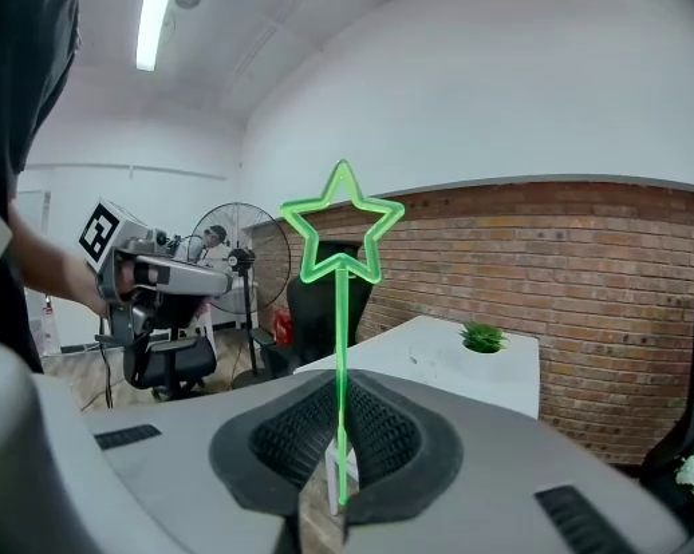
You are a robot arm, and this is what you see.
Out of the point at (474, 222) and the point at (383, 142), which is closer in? the point at (474, 222)
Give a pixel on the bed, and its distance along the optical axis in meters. not in the image
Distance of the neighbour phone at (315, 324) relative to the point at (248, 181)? not in view
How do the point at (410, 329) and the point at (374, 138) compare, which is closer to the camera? the point at (410, 329)
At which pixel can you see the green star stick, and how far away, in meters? (342, 224), 1.51m
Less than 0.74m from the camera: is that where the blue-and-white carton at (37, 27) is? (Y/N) not in this picture
